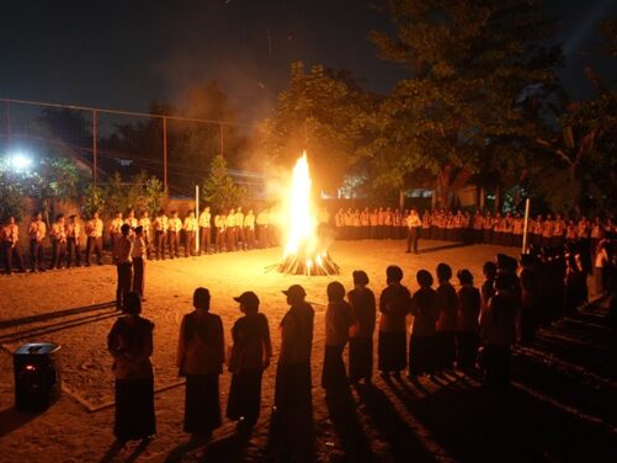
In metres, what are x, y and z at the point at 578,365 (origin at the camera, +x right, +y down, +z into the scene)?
(4.52, 2.24, 8.72)

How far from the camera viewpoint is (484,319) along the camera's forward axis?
7496 mm

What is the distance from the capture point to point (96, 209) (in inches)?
828

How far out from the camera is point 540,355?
30.4 ft

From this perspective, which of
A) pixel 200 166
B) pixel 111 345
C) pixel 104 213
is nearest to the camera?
pixel 111 345

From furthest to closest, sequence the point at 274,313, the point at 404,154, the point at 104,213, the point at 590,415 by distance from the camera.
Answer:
the point at 404,154 → the point at 104,213 → the point at 274,313 → the point at 590,415

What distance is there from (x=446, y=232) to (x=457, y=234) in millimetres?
595

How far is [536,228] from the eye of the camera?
24.1 m

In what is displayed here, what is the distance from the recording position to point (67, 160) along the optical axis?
2318 cm

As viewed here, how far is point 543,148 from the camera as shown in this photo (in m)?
27.0

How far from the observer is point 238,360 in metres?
5.95

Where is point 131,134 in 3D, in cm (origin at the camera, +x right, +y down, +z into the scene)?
(-1368, -746, 3943)

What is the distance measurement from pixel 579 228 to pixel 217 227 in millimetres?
15513

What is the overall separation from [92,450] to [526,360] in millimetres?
7015

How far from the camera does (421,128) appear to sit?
26.7 m

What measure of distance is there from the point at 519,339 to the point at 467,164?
18.8m

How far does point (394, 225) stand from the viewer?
28.6m

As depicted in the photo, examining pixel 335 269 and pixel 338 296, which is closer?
pixel 338 296

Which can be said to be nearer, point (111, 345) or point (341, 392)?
point (111, 345)

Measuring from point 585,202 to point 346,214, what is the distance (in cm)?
1187

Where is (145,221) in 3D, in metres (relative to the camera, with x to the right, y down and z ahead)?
(-6.32, -0.41, 19.88)

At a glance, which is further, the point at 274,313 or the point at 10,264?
the point at 10,264

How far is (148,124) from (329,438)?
3602 centimetres
